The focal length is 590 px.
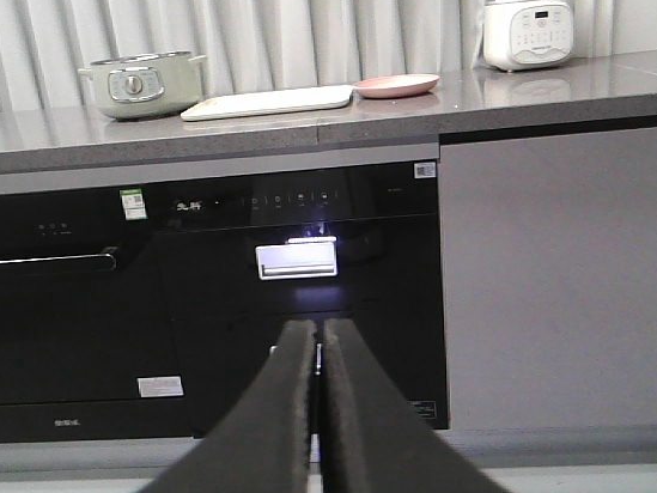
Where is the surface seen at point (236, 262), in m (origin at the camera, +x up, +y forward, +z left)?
(-0.034, 1.243, 0.193)

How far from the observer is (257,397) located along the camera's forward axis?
3.43 inches

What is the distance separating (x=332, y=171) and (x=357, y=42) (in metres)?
0.66

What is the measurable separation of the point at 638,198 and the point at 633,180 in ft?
0.12

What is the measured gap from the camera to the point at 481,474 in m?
0.07

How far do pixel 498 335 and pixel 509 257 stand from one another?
0.18 metres

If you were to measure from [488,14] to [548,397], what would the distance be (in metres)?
0.94

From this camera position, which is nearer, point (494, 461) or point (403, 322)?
point (403, 322)

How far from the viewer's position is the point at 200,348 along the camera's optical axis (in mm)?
1332

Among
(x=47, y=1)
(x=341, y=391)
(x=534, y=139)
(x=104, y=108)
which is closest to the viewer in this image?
(x=341, y=391)

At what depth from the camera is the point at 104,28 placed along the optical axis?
169.8cm

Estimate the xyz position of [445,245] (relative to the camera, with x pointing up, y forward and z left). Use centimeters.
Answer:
(0.1, 119.3, -23.4)

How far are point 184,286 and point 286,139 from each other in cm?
40.0

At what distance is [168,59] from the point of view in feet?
4.37

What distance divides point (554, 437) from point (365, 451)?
144.0 cm

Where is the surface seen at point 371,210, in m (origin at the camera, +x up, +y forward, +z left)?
(0.073, 1.178, -0.086)

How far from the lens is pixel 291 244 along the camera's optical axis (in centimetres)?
121.9

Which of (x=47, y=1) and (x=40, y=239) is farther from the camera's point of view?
(x=47, y=1)

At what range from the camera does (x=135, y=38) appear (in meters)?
1.70

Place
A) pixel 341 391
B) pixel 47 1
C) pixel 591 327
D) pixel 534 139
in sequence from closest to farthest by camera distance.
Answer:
pixel 341 391 < pixel 534 139 < pixel 591 327 < pixel 47 1

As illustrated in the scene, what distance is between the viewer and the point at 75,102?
179.0cm

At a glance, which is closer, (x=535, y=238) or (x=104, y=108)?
(x=535, y=238)

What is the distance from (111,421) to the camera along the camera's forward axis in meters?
1.43
